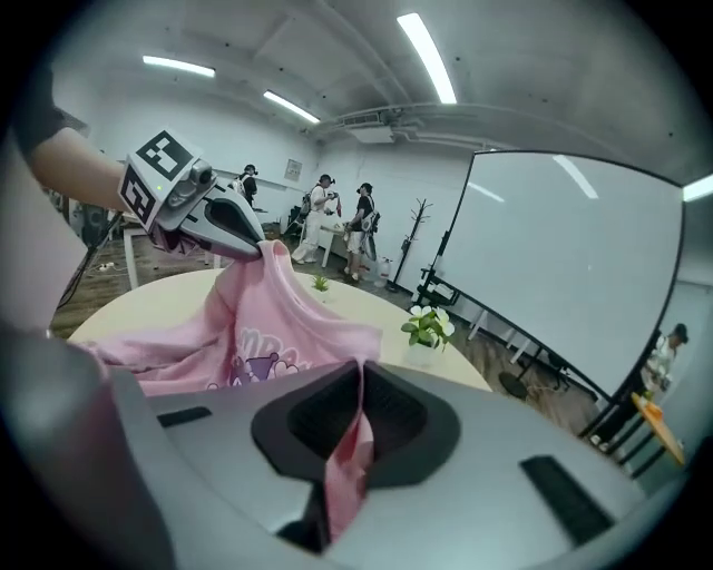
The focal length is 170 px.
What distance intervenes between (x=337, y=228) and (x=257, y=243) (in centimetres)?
335.1

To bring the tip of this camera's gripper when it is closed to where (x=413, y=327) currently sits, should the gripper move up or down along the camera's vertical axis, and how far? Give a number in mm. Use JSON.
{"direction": "down", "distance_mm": 41}

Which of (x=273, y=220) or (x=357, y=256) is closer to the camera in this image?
(x=357, y=256)

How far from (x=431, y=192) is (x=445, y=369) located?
309.5 cm

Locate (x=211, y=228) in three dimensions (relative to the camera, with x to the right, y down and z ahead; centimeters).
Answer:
(-18.2, -6.9, 15.4)

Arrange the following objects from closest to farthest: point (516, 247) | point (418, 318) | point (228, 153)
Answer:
point (418, 318)
point (516, 247)
point (228, 153)

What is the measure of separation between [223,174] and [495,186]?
4934mm

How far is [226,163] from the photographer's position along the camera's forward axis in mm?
2679

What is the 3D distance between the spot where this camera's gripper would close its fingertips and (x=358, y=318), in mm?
429

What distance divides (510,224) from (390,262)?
253.5 cm

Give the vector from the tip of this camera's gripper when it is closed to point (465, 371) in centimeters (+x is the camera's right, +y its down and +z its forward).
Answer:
(31.0, 20.0, 31.2)

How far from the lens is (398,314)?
0.65 metres

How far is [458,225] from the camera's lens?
92.8 centimetres

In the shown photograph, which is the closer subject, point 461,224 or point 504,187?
point 504,187

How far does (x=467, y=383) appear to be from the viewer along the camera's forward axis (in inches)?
14.60

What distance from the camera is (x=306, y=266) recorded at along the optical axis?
2991 mm

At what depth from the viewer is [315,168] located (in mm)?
4307

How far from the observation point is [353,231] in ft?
9.12

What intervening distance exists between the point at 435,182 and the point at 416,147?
90.9cm

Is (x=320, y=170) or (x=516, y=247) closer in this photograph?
(x=516, y=247)

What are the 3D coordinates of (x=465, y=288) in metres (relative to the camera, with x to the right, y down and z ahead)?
(0.595, 0.017, 0.883)

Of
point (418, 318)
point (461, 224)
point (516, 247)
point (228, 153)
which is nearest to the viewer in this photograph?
point (418, 318)

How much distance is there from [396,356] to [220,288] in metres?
0.40

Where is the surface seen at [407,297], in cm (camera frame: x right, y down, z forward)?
(80.9, 21.5, 297.7)

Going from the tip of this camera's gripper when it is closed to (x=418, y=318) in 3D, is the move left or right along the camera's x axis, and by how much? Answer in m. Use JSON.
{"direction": "right", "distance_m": 0.136}

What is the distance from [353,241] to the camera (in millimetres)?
2822

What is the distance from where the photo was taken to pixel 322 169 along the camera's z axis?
4122mm
